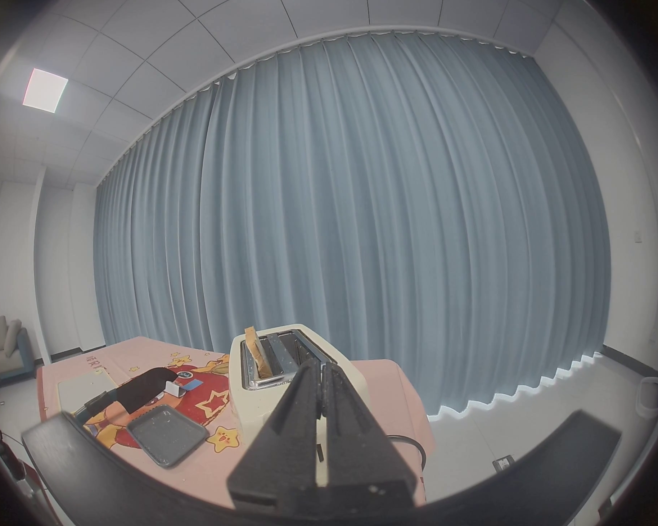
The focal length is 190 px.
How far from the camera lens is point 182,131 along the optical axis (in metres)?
1.218

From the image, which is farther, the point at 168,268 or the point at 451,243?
the point at 168,268

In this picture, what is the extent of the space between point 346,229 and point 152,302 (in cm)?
184.2

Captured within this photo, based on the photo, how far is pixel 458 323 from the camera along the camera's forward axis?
2.852ft

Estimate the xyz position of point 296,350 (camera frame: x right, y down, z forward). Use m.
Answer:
(-0.045, 0.122, 0.243)

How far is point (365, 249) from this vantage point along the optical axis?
3.122ft

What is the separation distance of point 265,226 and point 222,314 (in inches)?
25.83

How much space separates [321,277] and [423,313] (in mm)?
573

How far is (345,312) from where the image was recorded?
99.4 cm

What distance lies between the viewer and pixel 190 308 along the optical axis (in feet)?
3.787

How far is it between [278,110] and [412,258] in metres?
1.273

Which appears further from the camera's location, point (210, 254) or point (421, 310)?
point (210, 254)

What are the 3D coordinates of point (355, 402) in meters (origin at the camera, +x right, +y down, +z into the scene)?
(0.010, 0.053, 0.061)

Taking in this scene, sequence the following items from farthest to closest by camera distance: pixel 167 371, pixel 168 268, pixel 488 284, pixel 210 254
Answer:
pixel 168 268 → pixel 210 254 → pixel 488 284 → pixel 167 371

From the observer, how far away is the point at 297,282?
3.318 ft

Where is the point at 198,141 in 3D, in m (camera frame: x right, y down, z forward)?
(-1.041, -0.984, 1.141)

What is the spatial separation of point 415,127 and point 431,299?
97.4 cm

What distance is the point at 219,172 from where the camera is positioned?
44.61 inches

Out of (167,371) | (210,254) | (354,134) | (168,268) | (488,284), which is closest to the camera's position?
(167,371)

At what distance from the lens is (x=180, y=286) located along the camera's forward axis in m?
1.194

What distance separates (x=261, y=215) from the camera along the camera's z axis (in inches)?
41.51

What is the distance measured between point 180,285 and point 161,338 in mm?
676

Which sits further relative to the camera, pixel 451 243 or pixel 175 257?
pixel 175 257
